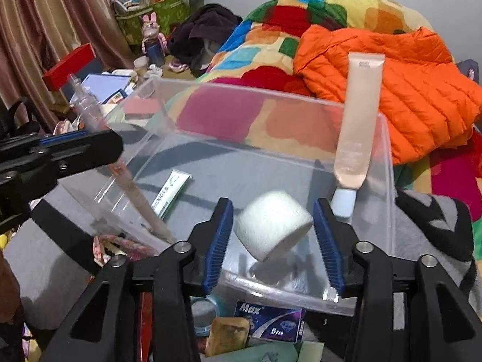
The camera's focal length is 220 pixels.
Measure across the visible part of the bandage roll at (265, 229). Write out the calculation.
Real size ~ 3.6 cm
Endpoints: (245, 248), (297, 201)
Size in pixels = sqrt((297 - 245)**2 + (248 - 201)**2) = 70 px
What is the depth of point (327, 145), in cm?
21.4
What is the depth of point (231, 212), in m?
0.113
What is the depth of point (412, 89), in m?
0.349
